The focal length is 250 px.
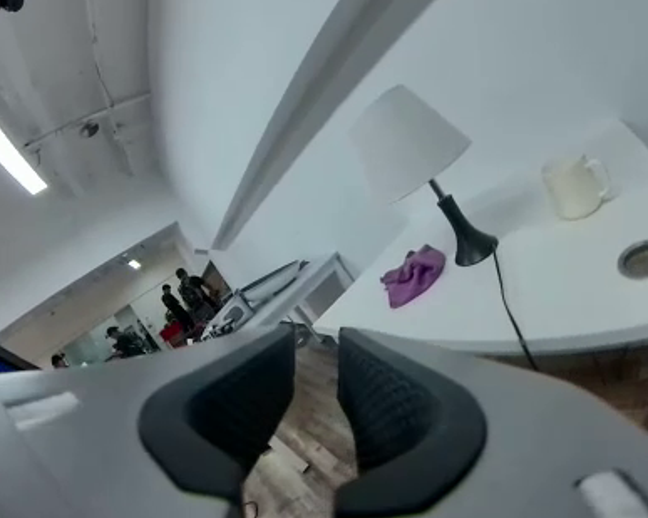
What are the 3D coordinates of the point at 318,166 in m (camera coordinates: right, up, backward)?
(-0.023, 0.445, -1.163)

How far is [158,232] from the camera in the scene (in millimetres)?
3076

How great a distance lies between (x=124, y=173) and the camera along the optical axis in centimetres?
288.3

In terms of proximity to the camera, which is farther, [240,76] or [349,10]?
[240,76]

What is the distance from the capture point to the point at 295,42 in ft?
2.096

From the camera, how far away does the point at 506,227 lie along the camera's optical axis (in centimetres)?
45.8

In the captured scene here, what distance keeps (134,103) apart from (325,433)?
3.177 meters

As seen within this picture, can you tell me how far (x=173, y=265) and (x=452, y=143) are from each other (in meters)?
4.669

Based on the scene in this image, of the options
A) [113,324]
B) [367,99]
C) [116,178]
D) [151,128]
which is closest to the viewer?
[367,99]

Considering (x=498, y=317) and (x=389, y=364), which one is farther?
(x=498, y=317)

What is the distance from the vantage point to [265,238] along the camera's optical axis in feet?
6.956

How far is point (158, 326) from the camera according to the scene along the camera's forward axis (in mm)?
3837

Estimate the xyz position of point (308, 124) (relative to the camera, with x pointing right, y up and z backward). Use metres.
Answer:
(-0.068, 0.602, -1.028)

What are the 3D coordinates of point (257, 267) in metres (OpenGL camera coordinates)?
(-0.725, -0.103, -2.719)

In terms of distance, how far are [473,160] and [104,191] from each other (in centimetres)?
408.5

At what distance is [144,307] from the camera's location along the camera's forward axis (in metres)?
3.761

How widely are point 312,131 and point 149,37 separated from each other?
1.772 meters

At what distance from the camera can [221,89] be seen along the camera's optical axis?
1.063m

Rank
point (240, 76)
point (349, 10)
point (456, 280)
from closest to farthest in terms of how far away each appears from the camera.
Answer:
point (456, 280)
point (349, 10)
point (240, 76)

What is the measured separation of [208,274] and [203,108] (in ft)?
9.825

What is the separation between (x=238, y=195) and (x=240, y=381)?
181.9 centimetres

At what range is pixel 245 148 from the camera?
1.230 m

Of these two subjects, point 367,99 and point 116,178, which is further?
point 116,178
